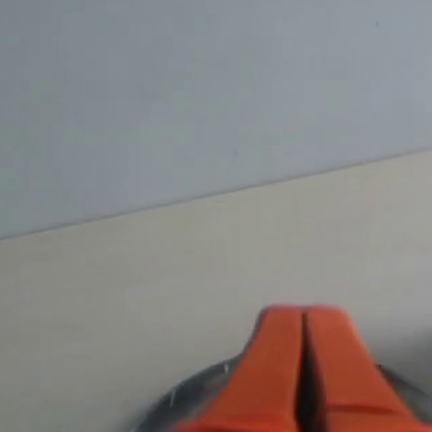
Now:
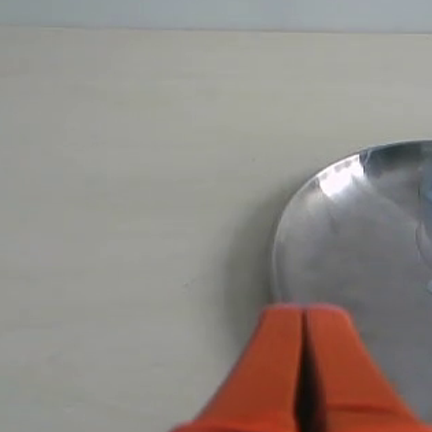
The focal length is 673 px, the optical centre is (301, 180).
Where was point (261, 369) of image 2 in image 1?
on the gripper
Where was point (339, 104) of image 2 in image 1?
[143, 318]
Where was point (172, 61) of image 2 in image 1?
out of view
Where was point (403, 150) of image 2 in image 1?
[207, 375]
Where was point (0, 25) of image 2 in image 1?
out of view
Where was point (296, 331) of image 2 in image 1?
on the gripper
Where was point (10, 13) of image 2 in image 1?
out of view
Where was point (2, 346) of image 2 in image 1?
out of view
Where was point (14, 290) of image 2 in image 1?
out of view
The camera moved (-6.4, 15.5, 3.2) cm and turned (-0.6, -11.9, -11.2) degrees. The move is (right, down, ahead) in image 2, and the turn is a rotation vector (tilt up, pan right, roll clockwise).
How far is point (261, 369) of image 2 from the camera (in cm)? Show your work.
Match in image 1: it moves with the camera, so can't triangulate
Depth by eye ≈ 9.2 cm
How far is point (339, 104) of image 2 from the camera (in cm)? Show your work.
Match in image 1: (143, 318)
Lens distortion: small
Without the rotation = (143, 318) rotated by (0.6, 11.9, 11.2) degrees = (263, 288)
Shift in y = 288 − 104 = 184 px
Pixels from centre = 288 − 180 = 108 px
Depth = (focal length × move down − pixels from centre × move ahead) / shift = (673 × 15.5 − 108 × 3.2) / 184 = (10431.5 − 345.6) / 184 = 10085.9 / 184 = 54.8 cm
